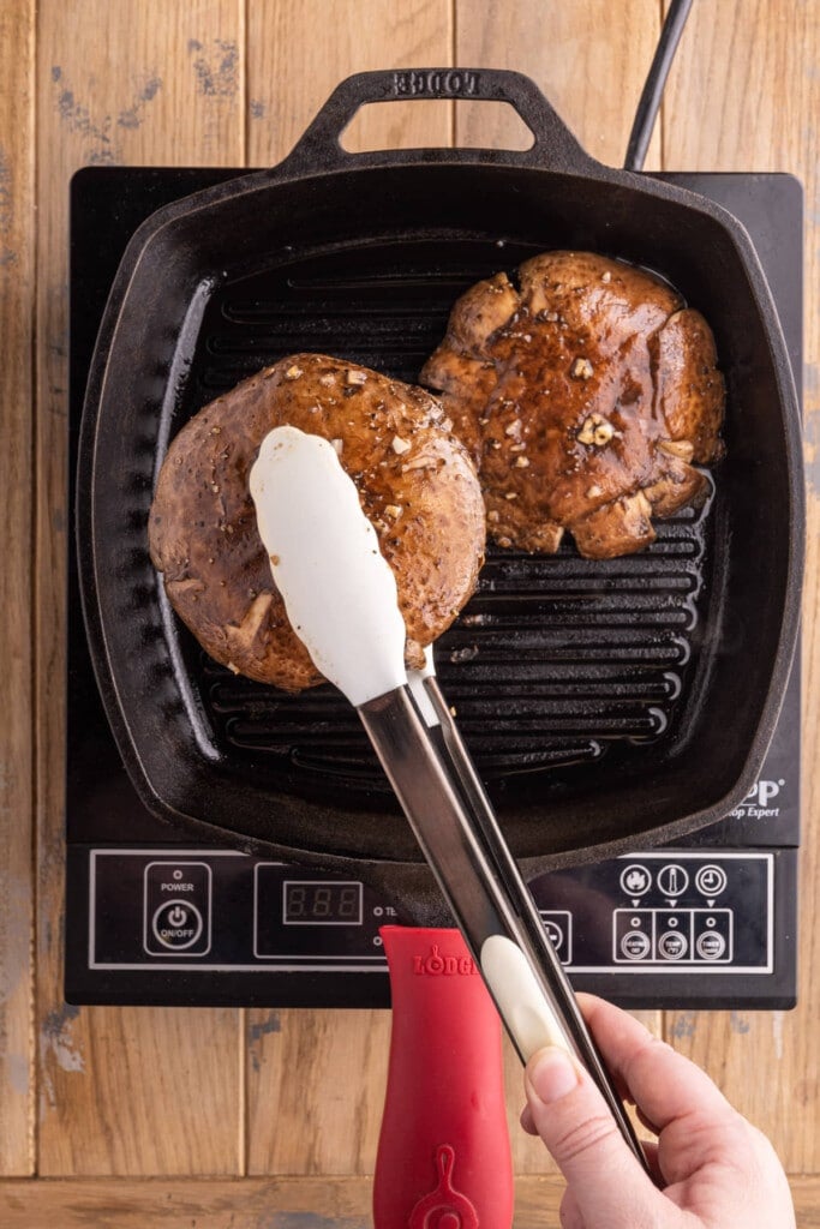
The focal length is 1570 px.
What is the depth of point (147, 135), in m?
0.63
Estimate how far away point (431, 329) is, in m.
0.61
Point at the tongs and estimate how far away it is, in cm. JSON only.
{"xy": [416, 739], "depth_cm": 51.6}
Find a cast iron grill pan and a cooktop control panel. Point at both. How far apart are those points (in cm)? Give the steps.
Cast iron grill pan: pixel (532, 635), depth ≈ 60.4 cm
Cooktop control panel: pixel (349, 921), depth ≈ 60.6 cm
Gap in the image plane ≈ 13.1 cm
Depth gap = 60.6 − 60.4 = 0.2 cm
Total distance = √(gap in the image plane² + depth gap²) = √(13.1² + 0.2²) = 13.1 cm
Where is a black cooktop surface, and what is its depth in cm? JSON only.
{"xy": [324, 917], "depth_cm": 60.6}
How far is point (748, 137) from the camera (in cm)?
62.6
